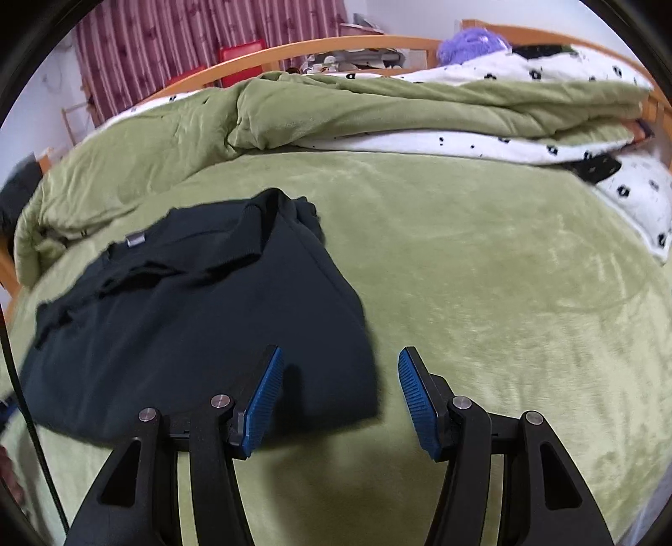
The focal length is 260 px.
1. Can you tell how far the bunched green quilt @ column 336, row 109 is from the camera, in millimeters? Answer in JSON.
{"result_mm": 351}
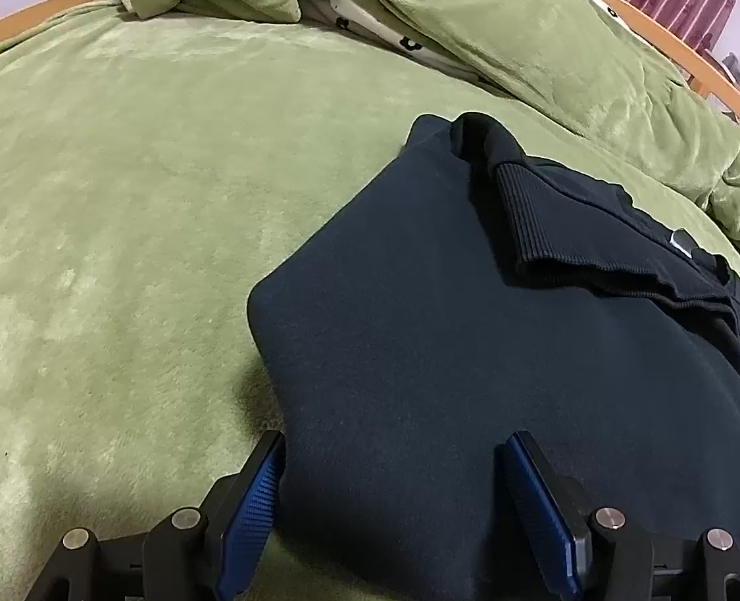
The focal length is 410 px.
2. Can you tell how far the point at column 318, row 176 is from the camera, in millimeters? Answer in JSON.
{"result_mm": 203}
